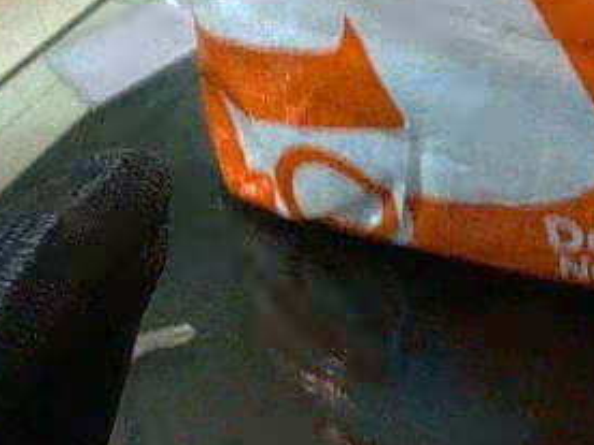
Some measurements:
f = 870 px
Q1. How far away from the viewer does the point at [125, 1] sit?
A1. 52.3 cm

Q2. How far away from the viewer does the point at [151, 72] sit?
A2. 47.5 cm

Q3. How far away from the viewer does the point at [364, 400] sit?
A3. 34.0 cm

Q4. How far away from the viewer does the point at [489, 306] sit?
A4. 35.8 cm

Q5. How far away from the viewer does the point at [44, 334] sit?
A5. 7.3 cm

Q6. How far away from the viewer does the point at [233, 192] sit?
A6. 41.2 cm

